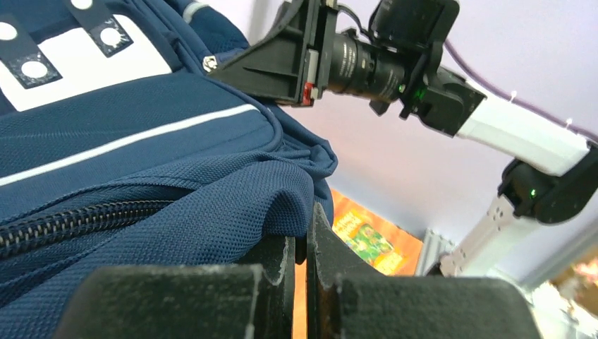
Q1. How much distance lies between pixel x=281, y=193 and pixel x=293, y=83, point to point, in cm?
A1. About 18.3 cm.

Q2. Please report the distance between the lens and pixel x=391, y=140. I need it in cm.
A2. Somewhere near 85.5 cm.

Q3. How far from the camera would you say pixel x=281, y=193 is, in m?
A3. 0.108 m.

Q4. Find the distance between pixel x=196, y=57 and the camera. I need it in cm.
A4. Close to 25.3 cm.

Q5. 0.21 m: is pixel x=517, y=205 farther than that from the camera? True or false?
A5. True.

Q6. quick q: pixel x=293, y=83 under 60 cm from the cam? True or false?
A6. True.

